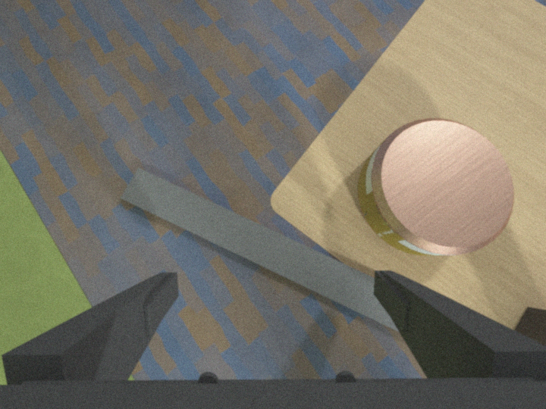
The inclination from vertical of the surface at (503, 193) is 90°.
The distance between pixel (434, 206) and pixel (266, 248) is 4.1 inches.
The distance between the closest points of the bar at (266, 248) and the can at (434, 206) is 0.9 inches.
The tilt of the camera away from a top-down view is 12°.
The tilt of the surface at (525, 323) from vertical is 0°.
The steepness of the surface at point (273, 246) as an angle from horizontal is 0°.
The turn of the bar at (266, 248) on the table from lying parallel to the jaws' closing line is 26°.
